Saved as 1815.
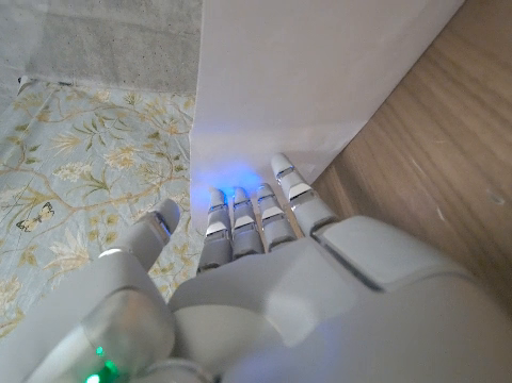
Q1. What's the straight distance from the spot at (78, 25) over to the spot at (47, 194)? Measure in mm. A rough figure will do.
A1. 556 mm.

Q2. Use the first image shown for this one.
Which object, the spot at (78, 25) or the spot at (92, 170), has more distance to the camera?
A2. The spot at (78, 25).

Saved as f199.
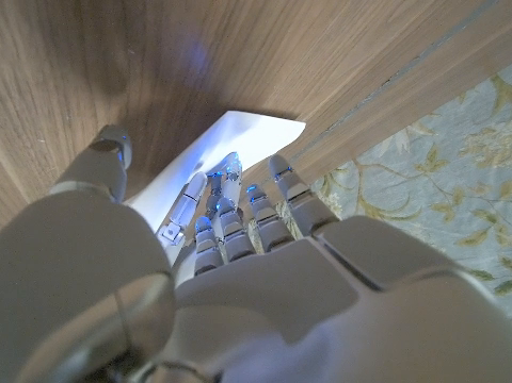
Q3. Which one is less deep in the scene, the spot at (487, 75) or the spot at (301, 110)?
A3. The spot at (301, 110).

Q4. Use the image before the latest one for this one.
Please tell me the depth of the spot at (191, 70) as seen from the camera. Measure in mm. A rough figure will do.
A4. 888 mm.

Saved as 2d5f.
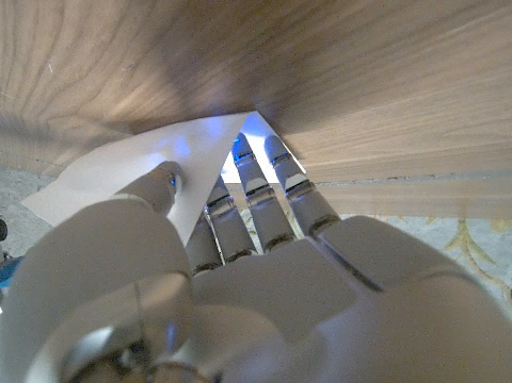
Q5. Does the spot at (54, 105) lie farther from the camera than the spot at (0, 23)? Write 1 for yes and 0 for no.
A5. 1

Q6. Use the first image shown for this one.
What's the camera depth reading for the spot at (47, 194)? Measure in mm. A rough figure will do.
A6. 570 mm.

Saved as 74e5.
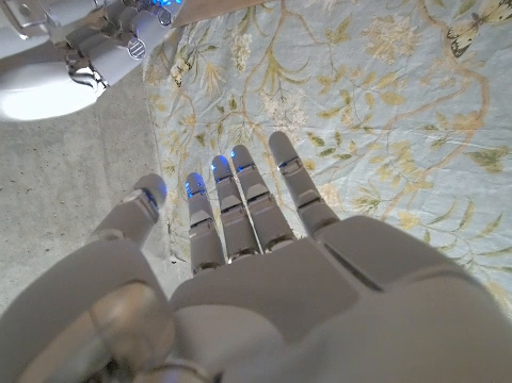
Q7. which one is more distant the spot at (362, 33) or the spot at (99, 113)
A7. The spot at (99, 113).

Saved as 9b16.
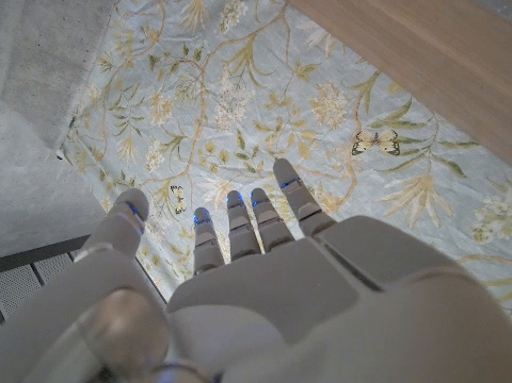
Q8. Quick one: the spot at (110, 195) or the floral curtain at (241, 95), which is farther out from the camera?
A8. The spot at (110, 195).

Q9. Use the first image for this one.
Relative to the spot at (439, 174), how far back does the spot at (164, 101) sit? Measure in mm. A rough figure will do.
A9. 746 mm.

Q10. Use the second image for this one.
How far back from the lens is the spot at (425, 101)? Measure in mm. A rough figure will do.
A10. 420 mm.

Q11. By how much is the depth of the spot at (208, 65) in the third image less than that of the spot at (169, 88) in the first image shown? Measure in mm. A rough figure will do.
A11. 807 mm.

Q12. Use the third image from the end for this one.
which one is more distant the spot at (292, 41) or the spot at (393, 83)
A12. The spot at (393, 83).

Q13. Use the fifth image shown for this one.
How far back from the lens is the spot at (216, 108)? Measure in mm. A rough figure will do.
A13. 635 mm.

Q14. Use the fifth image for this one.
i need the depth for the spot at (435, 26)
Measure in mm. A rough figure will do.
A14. 309 mm.

